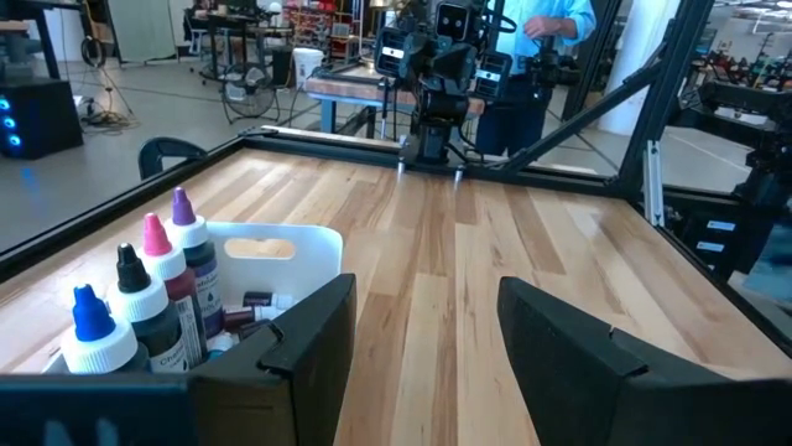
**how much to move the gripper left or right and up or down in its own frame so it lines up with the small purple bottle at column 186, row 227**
15.9 centimetres left, then 4.0 centimetres down

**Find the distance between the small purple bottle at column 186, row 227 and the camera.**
27.7 centimetres

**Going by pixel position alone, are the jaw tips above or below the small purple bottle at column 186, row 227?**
below

